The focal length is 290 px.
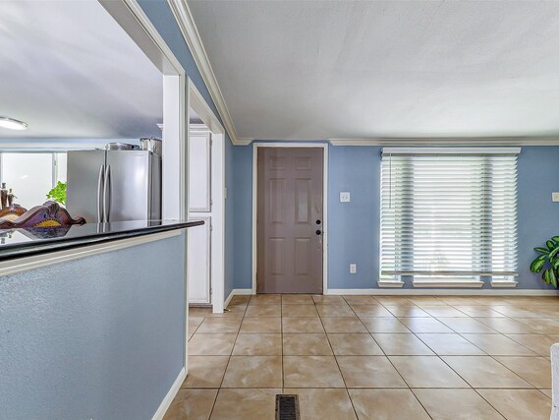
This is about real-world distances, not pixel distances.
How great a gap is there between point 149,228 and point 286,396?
53.2 inches

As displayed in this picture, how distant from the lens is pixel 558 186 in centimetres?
390

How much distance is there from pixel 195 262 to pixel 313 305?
4.95 feet

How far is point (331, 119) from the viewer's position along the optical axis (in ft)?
10.7

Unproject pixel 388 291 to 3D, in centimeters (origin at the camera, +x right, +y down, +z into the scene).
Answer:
(154, 114, 400)

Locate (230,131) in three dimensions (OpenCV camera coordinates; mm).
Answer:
(-597, -969, 3600)

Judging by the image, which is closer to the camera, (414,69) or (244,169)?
(414,69)

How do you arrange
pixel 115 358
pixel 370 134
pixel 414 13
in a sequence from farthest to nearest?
pixel 370 134 > pixel 414 13 > pixel 115 358

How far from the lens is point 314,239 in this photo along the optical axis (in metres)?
4.10

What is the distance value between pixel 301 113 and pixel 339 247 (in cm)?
193

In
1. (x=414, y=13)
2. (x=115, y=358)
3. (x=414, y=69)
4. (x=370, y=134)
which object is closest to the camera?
(x=115, y=358)

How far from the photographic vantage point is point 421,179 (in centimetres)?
400

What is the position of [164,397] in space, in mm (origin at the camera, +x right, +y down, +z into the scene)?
(-633, 1040, 1636)

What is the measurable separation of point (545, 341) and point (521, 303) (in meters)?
1.34

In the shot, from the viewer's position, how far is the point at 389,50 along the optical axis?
190 centimetres

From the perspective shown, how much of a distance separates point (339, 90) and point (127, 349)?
2.37m

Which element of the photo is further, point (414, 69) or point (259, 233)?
point (259, 233)

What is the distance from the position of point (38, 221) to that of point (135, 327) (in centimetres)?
56

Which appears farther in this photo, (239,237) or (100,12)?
(239,237)

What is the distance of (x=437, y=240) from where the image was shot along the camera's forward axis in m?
3.99

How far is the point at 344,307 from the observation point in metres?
3.47

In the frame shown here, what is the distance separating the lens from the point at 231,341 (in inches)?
99.8

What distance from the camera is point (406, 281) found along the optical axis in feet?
13.2
